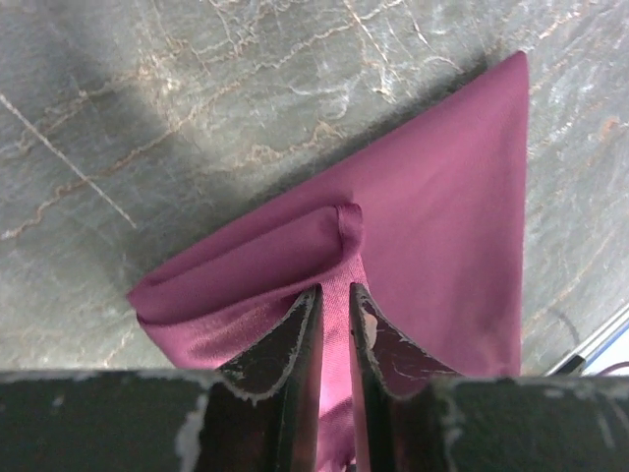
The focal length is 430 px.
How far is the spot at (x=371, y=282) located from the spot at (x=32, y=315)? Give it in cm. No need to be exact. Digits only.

12

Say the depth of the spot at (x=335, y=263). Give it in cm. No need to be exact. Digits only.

15

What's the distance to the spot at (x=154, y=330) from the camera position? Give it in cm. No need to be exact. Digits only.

13

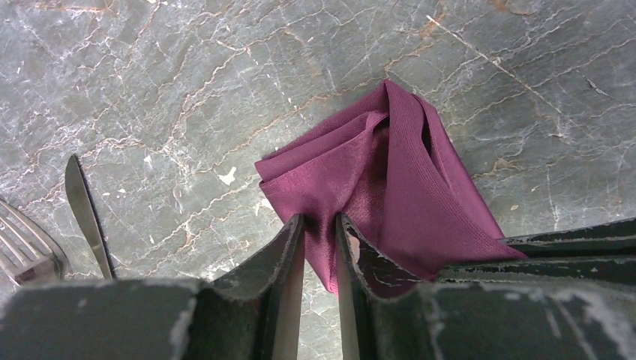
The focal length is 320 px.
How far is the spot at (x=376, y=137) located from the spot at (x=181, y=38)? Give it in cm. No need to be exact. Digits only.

11

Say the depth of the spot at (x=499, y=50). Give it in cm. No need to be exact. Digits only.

14

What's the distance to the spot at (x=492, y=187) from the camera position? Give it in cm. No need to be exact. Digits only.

15

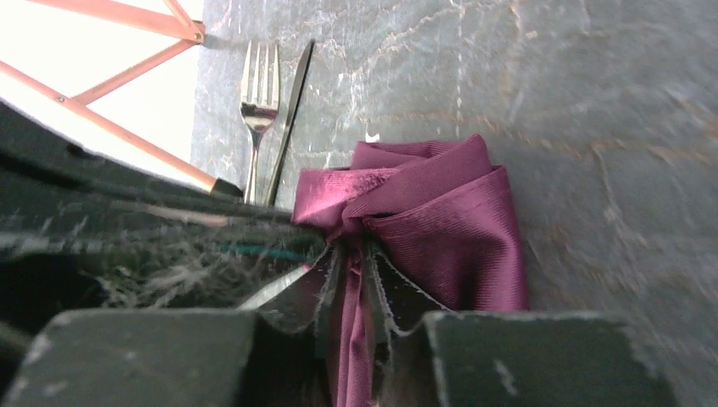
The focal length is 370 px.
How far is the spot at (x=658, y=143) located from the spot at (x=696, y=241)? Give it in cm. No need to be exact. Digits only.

2

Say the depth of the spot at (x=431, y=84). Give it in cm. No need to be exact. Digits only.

13

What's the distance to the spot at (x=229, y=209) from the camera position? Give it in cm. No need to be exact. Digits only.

12

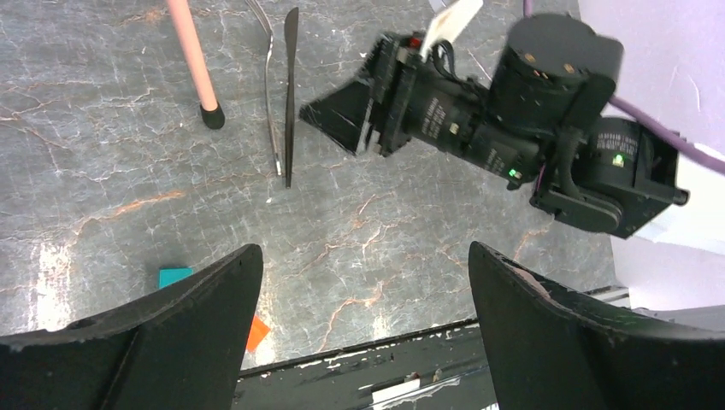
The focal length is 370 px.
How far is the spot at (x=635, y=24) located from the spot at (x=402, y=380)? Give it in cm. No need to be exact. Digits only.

86

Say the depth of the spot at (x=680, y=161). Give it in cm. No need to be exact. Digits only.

25

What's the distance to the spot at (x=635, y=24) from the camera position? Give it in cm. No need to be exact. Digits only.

77

